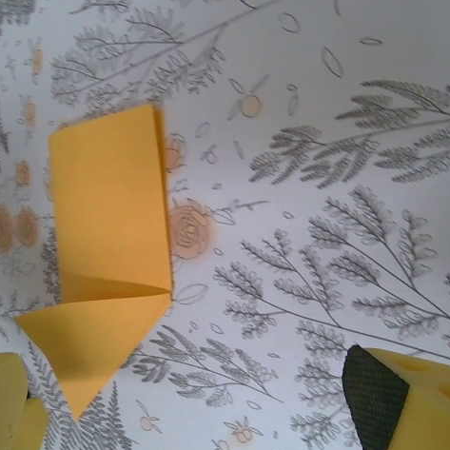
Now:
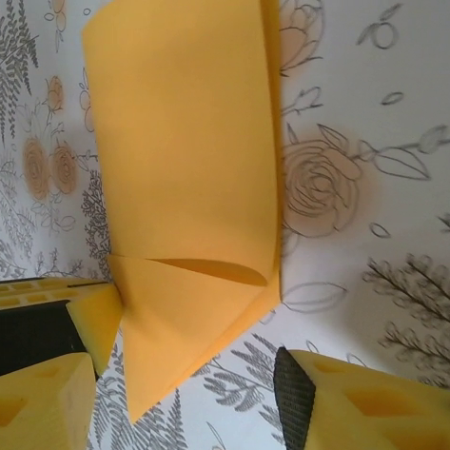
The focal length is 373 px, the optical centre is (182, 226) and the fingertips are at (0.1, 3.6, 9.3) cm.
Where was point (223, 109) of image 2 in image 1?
[138, 189]
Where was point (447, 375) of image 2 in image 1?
[253, 323]
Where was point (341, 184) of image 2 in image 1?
[199, 228]
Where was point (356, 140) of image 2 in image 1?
[204, 205]
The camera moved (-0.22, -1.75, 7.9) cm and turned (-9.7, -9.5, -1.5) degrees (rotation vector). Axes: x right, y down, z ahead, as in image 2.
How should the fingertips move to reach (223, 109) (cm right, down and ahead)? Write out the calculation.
In image 1: (138, 189)
Lens distortion: small
With the camera's turn undone = (138, 189) rotated by (9.7, 9.5, 1.5) degrees = (202, 123)
Parallax in x = 202 − 223 = -21 px
Pixels from centre = 202 − 182 = 20 px
Depth = (focal length × move right − pixels from centre × move ahead) ÷ parallax = (373 × (-0.22) − 20 × 7.9) ÷ (-21) = (-82.06 − 158) ÷ (-21) = -240.06 ÷ (-21) = 11.4 cm
Right of the camera = (x − centre x) × depth ÷ focal length = (223 − 182) × 11.4 ÷ 373 = 1.3 cm
Down from the camera = (y − centre y) × depth ÷ focal length = (109 − 226) × 11.4 ÷ 373 = -3.6 cm
From the fingertips = (right, down, depth) − fingertips = (1.3, -3.6, 11.4) − (0.1, 3.6, 9.3) = (1.2, -7.2, 2.1) cm
Between the fingers? no
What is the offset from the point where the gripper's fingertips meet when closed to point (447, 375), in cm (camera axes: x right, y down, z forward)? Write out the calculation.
In image 1: (253, 323)
Lens distortion: small
With the camera's turn undone = (253, 323) rotated by (9.7, 9.5, 1.5) degrees = (315, 263)
Parallax in x = 315 − 447 = -132 px
Pixels from centre = 315 − 182 = 133 px
Depth = (focal length × move right − pixels from centre × move ahead) ÷ parallax = (373 × (-0.22) − 133 × 7.9) ÷ (-132) = (-82.06 − 1050.7) ÷ (-132) = -1132.76 ÷ (-132) = 8.6 cm
Right of the camera = (x − centre x) × depth ÷ focal length = (447 − 182) × 8.6 ÷ 373 = 6.1 cm
Down from the camera = (y − centre y) × depth ÷ focal length = (375 − 226) × 8.6 ÷ 373 = 3.4 cm
From the fingertips = (right, down, depth) − fingertips = (6.1, 3.4, 8.6) − (0.1, 3.6, 9.3) = (6.0, -0.2, -0.7) cm
Between the fingers? no
